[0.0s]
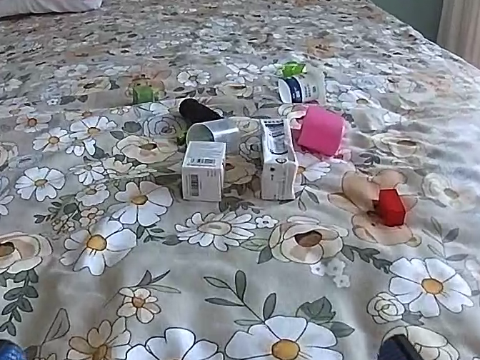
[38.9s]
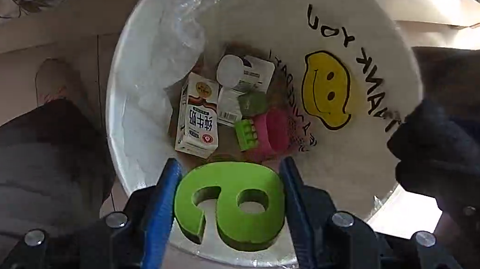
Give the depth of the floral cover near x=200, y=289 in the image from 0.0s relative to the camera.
14 in.

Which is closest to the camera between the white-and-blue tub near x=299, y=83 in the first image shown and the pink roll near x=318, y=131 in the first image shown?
The pink roll is closer to the camera.

